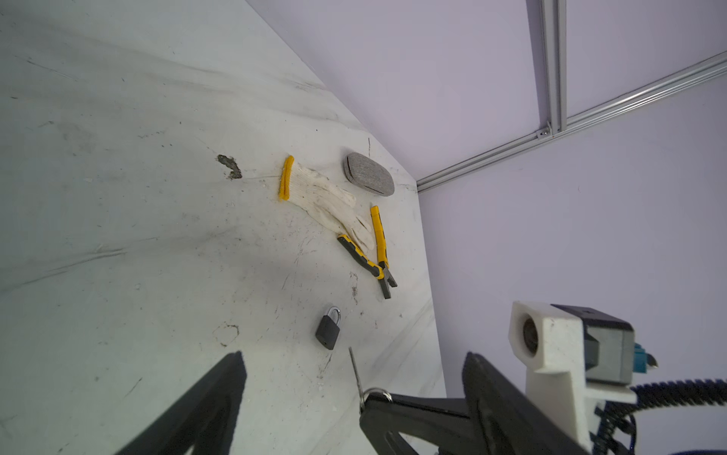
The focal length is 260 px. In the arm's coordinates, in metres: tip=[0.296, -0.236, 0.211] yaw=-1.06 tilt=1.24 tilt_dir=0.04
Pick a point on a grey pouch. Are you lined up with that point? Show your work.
Grey pouch: pixel (369, 173)
Going straight down, the gripper lands at: (148, 380)
Gap right in the picture ≈ 0.238 m
Gap up in the picture ≈ 0.328 m
Picture right, in the arm's axes = (cos(yaw), sin(yaw)) = (cos(-1.06), sin(-1.06)) = (0.489, -0.872)
Picture up, in the arm's axes = (-sin(yaw), cos(yaw)) = (0.872, 0.489)
Move = gap right * picture right + gap up * picture up = 0.238 * (0.489, -0.872) + 0.328 * (0.872, 0.489) = (0.402, -0.047) m
Goal = tip + move = (0.296, -0.236) + (0.402, -0.047) = (0.698, -0.283) m
Length of the move = sqrt(0.402^2 + (-0.047)^2) = 0.405 m
Lined up (within 0.02 m)? 0.405 >= 0.02, so no
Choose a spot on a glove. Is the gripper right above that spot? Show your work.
Glove: pixel (326, 197)
Going straight down, the gripper lands at: (148, 380)
Gap right in the picture ≈ 0.150 m
Gap up in the picture ≈ 0.235 m
Picture right, in the arm's axes = (cos(yaw), sin(yaw)) = (cos(-1.06), sin(-1.06)) = (0.489, -0.872)
Picture up, in the arm's axes = (-sin(yaw), cos(yaw)) = (0.872, 0.489)
Move = gap right * picture right + gap up * picture up = 0.150 * (0.489, -0.872) + 0.235 * (0.872, 0.489) = (0.278, -0.016) m
Goal = tip + move = (0.296, -0.236) + (0.278, -0.016) = (0.574, -0.252) m
Length of the move = sqrt(0.278^2 + (-0.016)^2) = 0.278 m
Lined up (within 0.02 m)? 0.278 >= 0.02, so no
